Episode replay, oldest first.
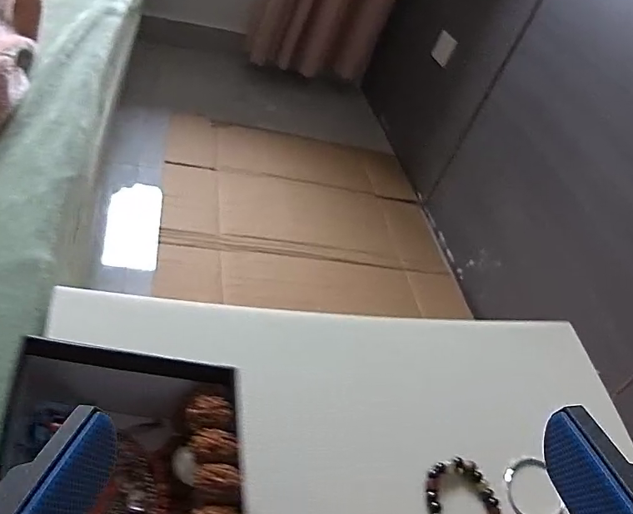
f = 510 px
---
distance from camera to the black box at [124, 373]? 22.6 centimeters.
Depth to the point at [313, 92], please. 169.3 centimeters.
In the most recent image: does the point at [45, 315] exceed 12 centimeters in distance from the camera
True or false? True.
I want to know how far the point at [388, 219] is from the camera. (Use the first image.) 129.3 centimeters.
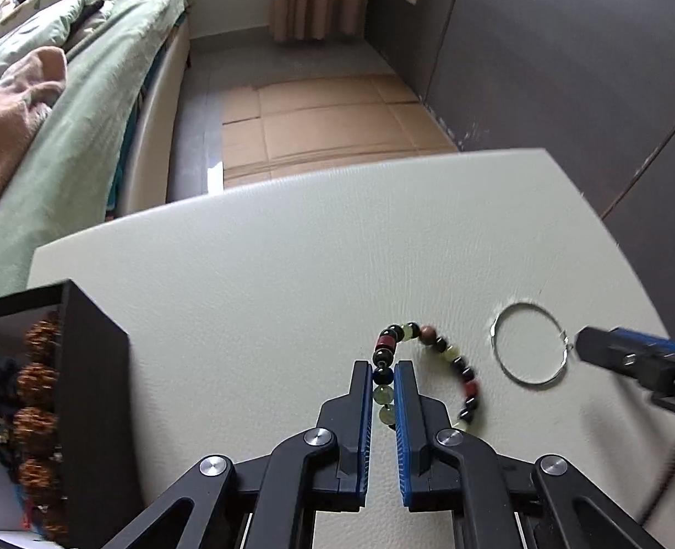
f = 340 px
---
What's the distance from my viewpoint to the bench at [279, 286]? 17.9 centimeters.
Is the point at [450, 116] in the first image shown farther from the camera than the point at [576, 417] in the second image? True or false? True.
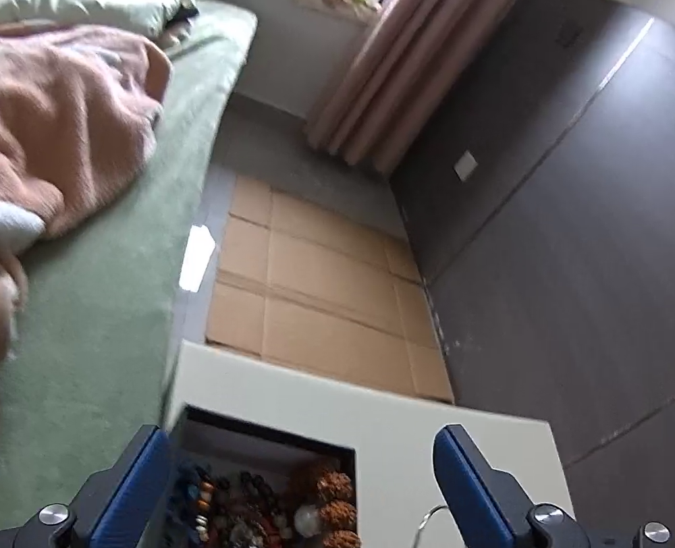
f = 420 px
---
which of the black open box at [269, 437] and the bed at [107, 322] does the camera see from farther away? The bed.
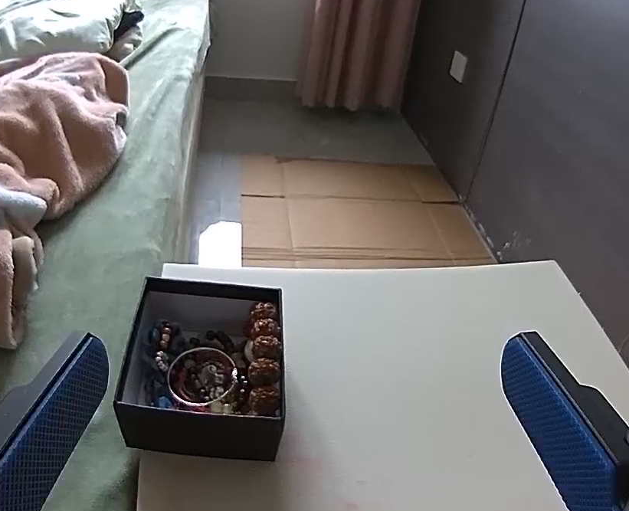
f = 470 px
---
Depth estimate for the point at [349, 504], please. 28.9 centimeters.
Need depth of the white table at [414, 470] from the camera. 31.4 centimeters.
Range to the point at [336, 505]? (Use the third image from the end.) 6.7 centimeters.
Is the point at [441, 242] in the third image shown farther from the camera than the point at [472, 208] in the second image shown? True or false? True.
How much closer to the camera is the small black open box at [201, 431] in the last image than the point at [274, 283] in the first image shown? 73.4 centimeters.
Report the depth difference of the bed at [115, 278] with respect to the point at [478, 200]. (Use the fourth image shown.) -93.0 centimeters.
